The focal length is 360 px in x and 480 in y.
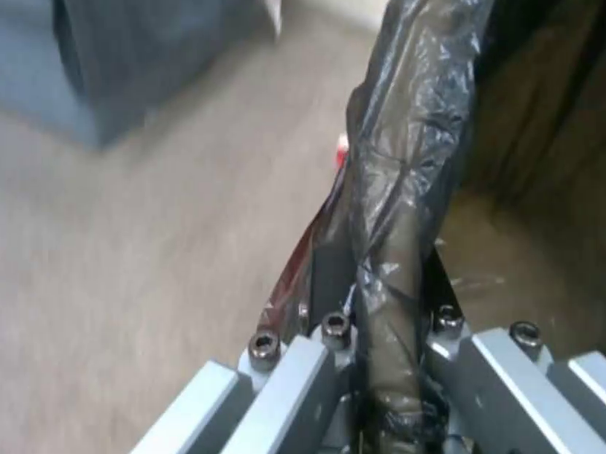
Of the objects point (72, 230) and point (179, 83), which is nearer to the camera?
point (72, 230)

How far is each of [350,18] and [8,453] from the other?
3.494ft

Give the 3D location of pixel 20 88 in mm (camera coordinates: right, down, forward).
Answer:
(-443, -163, 588)

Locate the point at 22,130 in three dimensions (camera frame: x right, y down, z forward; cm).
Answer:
(-46.5, -12.0, 62.1)

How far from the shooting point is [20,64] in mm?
557

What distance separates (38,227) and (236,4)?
0.49 metres

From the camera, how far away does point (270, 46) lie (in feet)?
3.01

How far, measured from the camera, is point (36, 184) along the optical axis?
0.56 m

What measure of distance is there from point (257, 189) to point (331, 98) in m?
0.30

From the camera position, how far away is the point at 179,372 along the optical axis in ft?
1.37

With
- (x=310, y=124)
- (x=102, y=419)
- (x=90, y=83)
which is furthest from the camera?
(x=310, y=124)

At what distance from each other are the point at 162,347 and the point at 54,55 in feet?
1.14

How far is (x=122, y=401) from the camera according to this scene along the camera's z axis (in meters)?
0.39

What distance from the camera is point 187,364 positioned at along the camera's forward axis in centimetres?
42.4

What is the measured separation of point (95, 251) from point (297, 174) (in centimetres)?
32.4

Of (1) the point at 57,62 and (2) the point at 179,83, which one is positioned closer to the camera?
(1) the point at 57,62

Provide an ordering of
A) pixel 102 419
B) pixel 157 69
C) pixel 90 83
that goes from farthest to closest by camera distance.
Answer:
pixel 157 69, pixel 90 83, pixel 102 419

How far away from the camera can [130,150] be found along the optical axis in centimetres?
62.7

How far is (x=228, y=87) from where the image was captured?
0.78 metres

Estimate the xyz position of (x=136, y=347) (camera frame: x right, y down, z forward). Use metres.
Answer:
(-0.194, 0.107, 0.428)

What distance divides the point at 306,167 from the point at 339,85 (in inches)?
10.47

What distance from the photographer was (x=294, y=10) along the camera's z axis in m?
1.06

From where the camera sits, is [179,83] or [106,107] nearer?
[106,107]
